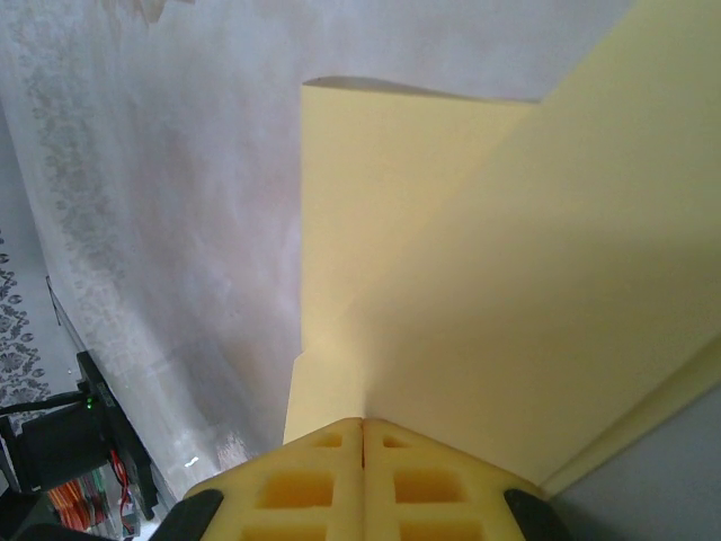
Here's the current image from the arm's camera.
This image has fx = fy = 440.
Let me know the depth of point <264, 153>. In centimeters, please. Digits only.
9.8
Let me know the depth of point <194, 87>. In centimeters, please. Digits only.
11.6
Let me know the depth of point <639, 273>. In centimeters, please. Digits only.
4.7
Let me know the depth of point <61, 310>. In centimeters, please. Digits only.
55.5
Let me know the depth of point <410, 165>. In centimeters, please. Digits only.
6.7
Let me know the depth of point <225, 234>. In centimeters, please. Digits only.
12.4
